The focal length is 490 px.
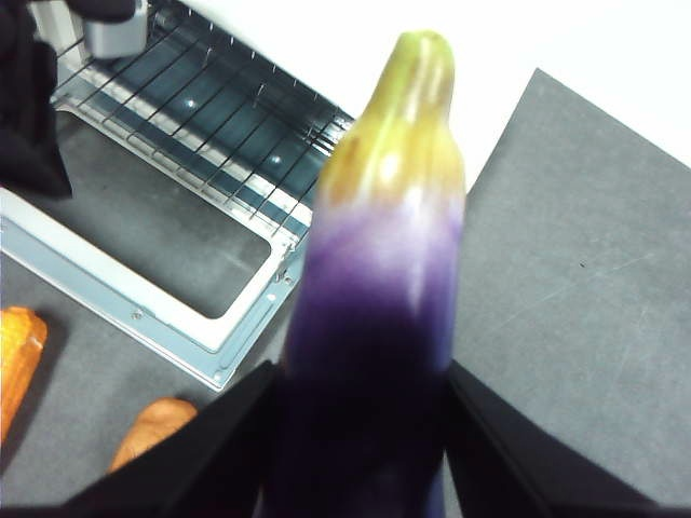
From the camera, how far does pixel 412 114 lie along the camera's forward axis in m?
0.106

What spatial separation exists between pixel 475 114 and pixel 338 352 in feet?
0.911

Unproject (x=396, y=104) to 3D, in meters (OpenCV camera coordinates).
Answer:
(0.009, -0.034, 0.108)

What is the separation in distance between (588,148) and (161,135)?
0.555 meters

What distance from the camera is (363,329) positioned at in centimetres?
9.5

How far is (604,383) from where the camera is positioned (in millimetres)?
526

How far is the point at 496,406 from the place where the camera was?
94 millimetres

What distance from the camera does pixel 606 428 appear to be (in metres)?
0.504

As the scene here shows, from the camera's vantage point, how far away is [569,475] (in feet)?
0.234

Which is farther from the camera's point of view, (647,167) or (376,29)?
(647,167)

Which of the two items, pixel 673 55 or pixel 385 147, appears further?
pixel 673 55

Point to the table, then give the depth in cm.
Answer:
(561, 281), 56.7 cm

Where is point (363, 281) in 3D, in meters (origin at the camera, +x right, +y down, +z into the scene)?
(0.002, 0.005, 0.097)

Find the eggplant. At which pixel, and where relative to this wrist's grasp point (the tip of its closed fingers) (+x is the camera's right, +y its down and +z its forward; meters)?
[378,292], offset (0.004, -0.023, -0.027)

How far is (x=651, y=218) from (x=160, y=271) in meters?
0.619

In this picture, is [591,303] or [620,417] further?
[591,303]

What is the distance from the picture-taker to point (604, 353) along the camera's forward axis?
542mm

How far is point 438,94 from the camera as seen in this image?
0.361 ft

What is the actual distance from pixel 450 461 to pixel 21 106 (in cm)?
20.3
